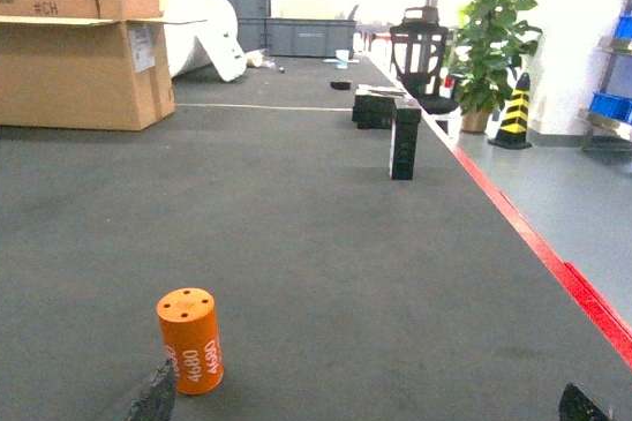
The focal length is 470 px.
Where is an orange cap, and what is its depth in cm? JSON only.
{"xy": [190, 338], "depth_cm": 35.8}
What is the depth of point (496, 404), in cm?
39.1
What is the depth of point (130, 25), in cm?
106.6
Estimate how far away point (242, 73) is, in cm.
214.5
